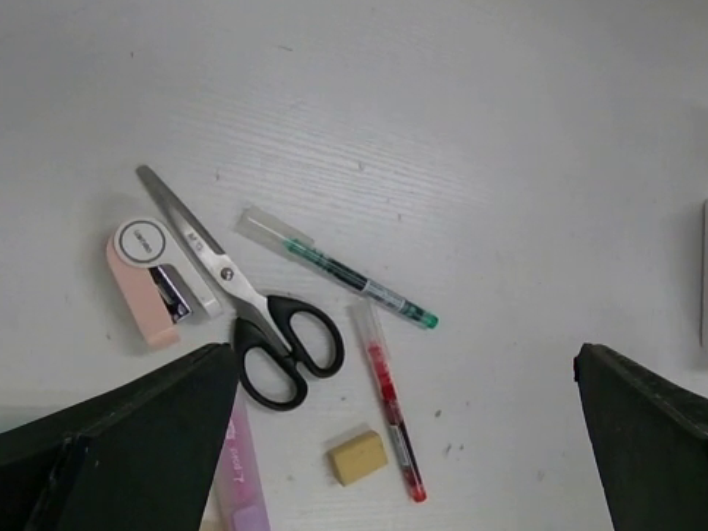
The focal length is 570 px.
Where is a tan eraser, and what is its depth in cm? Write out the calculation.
Location: (360, 457)
Edge pixels: (333, 470), (382, 446)
Span in the image = sqrt((382 - 333)^2 + (470 - 446)^2) = 55 px
Real span ≈ 3.4 cm
Distance = focal length * real span / span in the image = 570 * 3.4 / 55 = 35.2 cm
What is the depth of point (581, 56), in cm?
45.3
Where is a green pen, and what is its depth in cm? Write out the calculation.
Location: (266, 230)
Edge pixels: (240, 216), (438, 322)
Span in the image = sqrt((438 - 240)^2 + (322 - 216)^2) = 225 px
Real span ≈ 14.2 cm
Distance = focal length * real span / span in the image = 570 * 14.2 / 225 = 36.0 cm
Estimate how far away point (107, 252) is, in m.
0.28
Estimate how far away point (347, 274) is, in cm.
35.3
